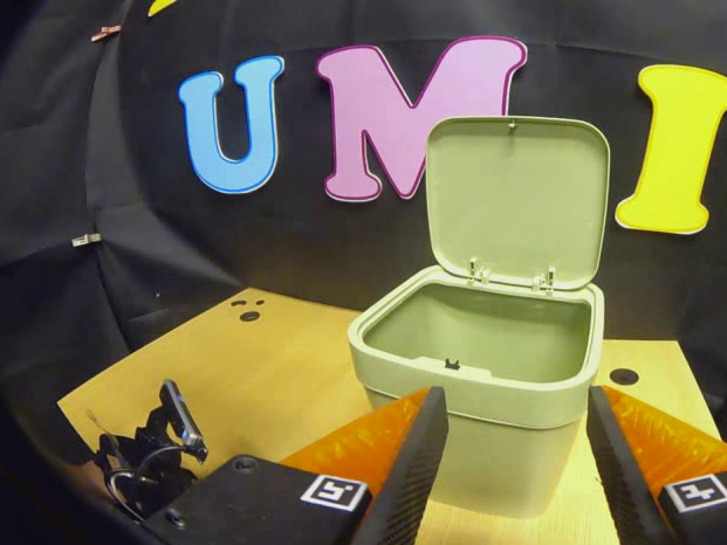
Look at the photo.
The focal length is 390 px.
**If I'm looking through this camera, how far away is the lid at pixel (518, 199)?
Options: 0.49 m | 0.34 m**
0.34 m

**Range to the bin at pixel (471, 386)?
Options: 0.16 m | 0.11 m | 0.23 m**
0.23 m

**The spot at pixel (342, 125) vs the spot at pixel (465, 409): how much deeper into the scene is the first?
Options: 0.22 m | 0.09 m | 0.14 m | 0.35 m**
0.35 m

